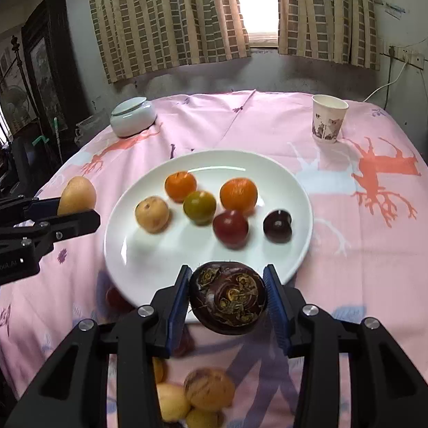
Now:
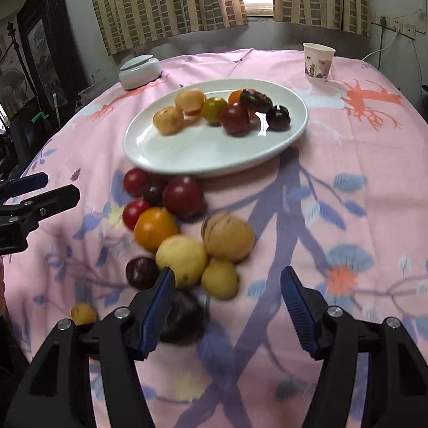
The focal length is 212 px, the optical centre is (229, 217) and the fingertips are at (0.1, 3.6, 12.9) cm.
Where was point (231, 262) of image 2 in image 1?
[212, 409]
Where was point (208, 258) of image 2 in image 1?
[191, 408]
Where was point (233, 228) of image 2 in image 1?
[211, 397]
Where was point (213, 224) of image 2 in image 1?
[194, 391]
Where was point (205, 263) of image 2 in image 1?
[188, 410]
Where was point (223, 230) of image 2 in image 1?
[203, 397]
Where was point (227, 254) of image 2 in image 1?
[208, 410]
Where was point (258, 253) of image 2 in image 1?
[239, 396]
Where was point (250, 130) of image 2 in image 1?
[245, 243]
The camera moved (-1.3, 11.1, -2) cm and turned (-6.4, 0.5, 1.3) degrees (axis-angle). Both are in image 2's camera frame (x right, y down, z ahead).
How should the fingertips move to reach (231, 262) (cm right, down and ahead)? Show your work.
Match in image 1: (212, 409)
Lens distortion: too large to triangulate
Depth ≈ 15.7 cm
Right of the camera = (x − centre x) × depth / focal length = (231 − 229) × 15.7 / 212 = 0.1 cm
Down from the camera = (y − centre y) × depth / focal length = (262 − 217) × 15.7 / 212 = 3.3 cm
From the fingertips = (right, down, depth) − fingertips = (0.1, 3.3, 15.7) − (0.1, 3.6, 12.9) = (0.0, -0.3, 2.8) cm
Between the fingers? no
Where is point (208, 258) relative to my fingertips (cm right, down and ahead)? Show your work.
Match in image 1: (191, 408)
Lens distortion: too large to triangulate
Depth ≈ 15.6 cm
Right of the camera = (x − centre x) × depth / focal length = (208 − 229) × 15.6 / 212 = -1.5 cm
Down from the camera = (y − centre y) × depth / focal length = (258 − 217) × 15.6 / 212 = 3.0 cm
From the fingertips = (right, down, depth) − fingertips = (-1.5, 3.0, 15.6) − (0.1, 3.6, 12.9) = (-1.6, -0.6, 2.7) cm
Between the fingers? no
